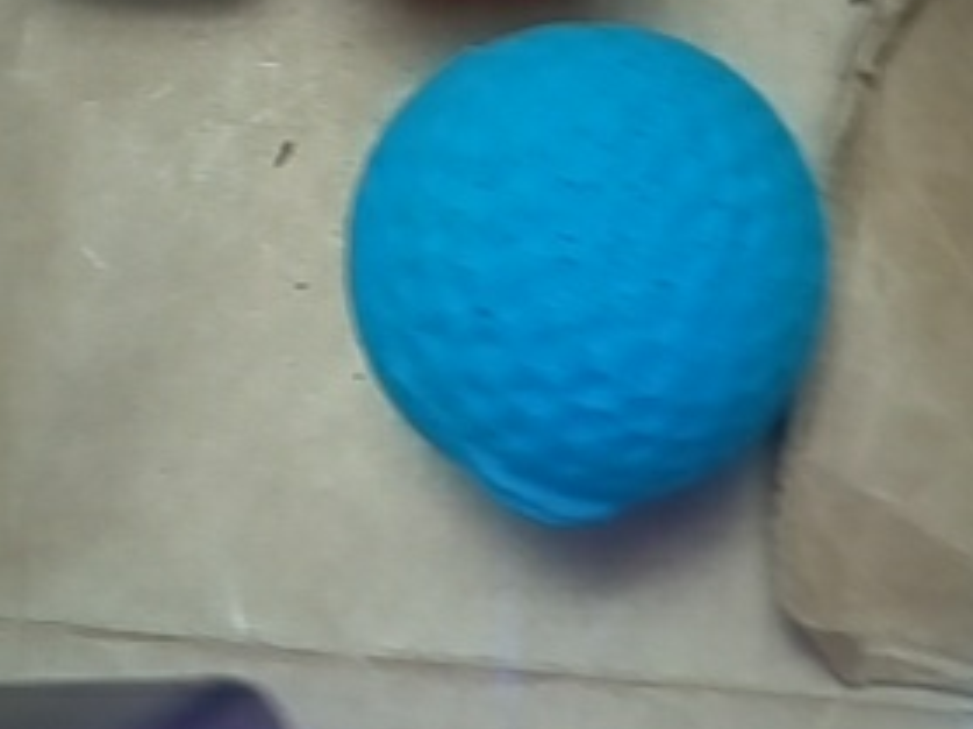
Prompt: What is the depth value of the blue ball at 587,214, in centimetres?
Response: about 8.3 cm

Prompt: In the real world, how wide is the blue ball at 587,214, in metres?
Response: about 0.038 m

